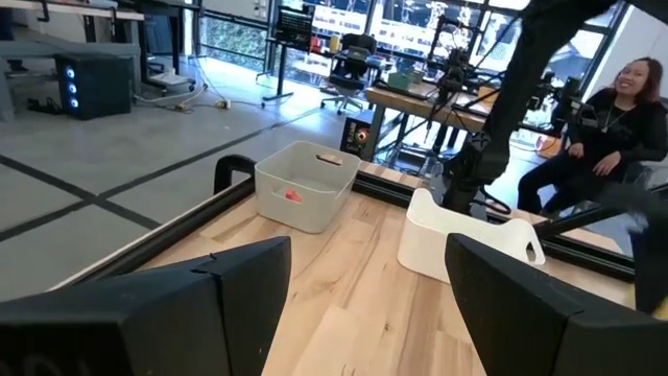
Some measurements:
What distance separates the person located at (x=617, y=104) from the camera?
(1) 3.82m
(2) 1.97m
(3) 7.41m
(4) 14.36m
(2) 1.97m
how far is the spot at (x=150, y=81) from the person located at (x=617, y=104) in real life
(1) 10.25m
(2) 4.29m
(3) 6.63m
(2) 4.29m
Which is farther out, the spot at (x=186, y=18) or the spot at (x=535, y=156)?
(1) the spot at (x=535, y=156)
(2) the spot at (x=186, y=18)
(2) the spot at (x=186, y=18)
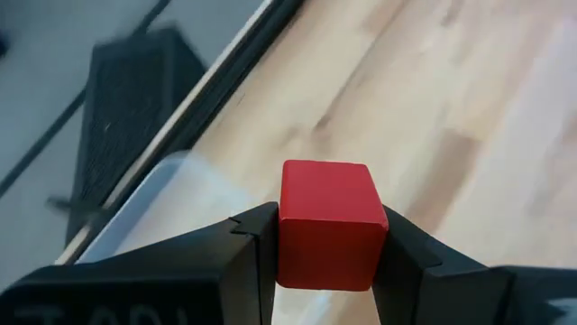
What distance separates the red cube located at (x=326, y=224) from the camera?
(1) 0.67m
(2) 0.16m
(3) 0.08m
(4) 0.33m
(3) 0.08m
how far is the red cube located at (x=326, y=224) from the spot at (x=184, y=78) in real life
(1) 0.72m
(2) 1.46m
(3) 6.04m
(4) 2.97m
(1) 0.72m
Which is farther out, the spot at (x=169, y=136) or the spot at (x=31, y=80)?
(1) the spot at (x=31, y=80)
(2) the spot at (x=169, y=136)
(1) the spot at (x=31, y=80)
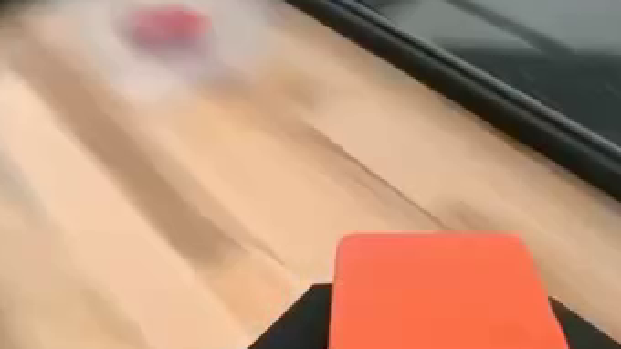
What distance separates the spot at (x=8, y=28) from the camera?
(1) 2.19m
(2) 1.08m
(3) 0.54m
(3) 0.54m
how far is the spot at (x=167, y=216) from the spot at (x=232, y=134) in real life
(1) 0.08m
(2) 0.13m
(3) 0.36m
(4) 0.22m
(1) 0.08m
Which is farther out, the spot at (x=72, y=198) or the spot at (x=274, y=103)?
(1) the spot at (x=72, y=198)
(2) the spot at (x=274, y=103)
(2) the spot at (x=274, y=103)
